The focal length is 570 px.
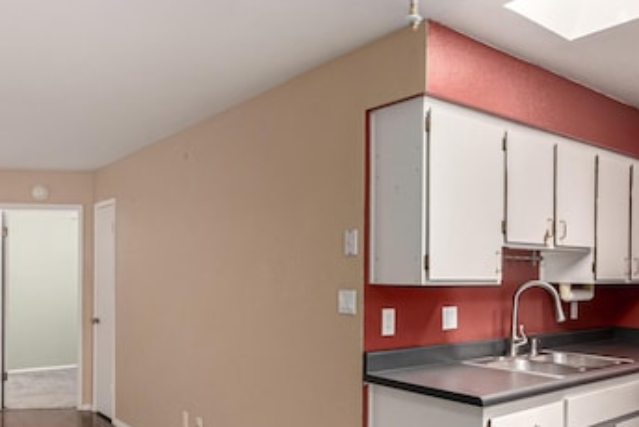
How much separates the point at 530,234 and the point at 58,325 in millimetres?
7109

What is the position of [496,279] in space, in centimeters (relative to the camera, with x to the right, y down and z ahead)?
(83, 32, 267)

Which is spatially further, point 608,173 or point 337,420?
point 608,173

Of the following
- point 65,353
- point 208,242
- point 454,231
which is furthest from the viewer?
point 65,353

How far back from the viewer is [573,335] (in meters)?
3.65

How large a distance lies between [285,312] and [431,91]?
135 centimetres

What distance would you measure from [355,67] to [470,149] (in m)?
0.67

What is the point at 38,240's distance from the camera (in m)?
7.94

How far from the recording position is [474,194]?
261 centimetres

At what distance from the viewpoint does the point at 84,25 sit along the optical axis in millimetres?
2495

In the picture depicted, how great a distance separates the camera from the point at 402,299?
2688 mm

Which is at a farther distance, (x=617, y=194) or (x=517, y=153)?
(x=617, y=194)

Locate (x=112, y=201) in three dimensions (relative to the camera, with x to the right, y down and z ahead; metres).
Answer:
(-1.96, -0.10, 5.35)

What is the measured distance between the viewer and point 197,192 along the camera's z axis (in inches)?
156

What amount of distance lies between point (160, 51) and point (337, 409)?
191 cm

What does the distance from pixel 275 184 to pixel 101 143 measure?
2.12 metres

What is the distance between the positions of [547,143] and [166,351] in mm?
2991

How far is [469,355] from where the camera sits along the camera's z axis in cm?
293

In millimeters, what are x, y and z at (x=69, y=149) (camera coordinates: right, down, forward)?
(-2112, -526, 4816)

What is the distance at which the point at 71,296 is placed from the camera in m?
8.01

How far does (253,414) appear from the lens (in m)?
3.19

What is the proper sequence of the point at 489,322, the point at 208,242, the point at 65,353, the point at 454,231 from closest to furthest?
1. the point at 454,231
2. the point at 489,322
3. the point at 208,242
4. the point at 65,353
